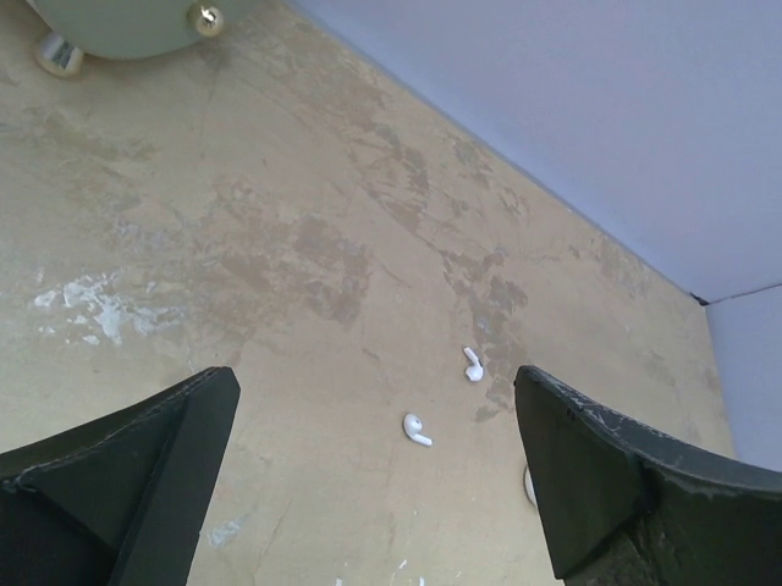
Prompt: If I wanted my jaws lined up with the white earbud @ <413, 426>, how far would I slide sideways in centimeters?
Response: Right: 2.2 cm.

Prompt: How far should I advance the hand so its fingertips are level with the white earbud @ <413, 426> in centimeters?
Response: 9.9 cm.

